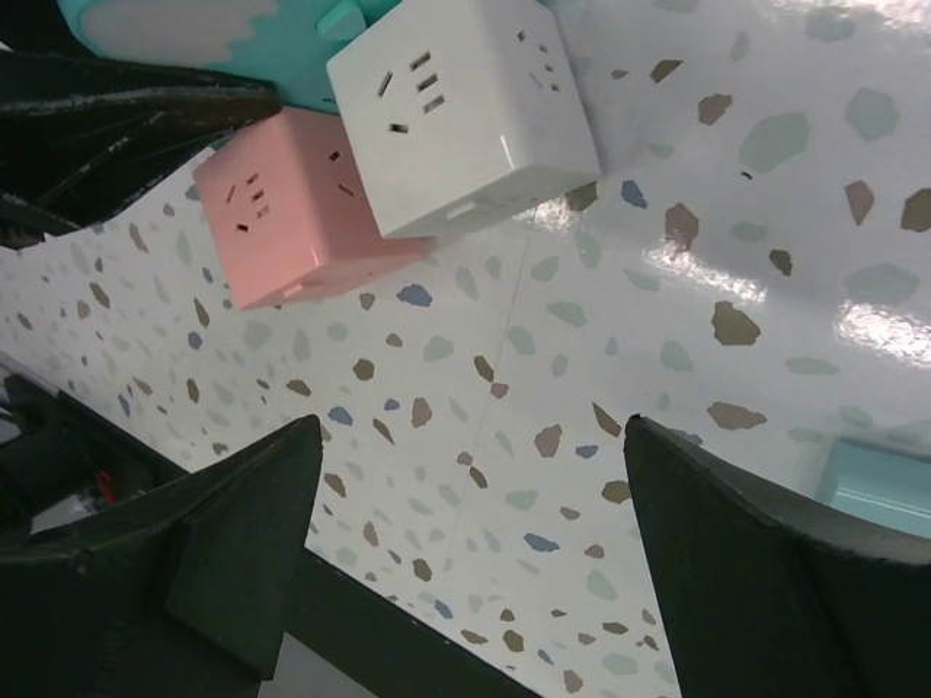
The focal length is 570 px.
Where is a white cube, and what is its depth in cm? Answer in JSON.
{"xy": [457, 95], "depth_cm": 15.7}
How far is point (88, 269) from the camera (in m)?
0.40
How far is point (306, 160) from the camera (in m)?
0.20
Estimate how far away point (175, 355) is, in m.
0.39
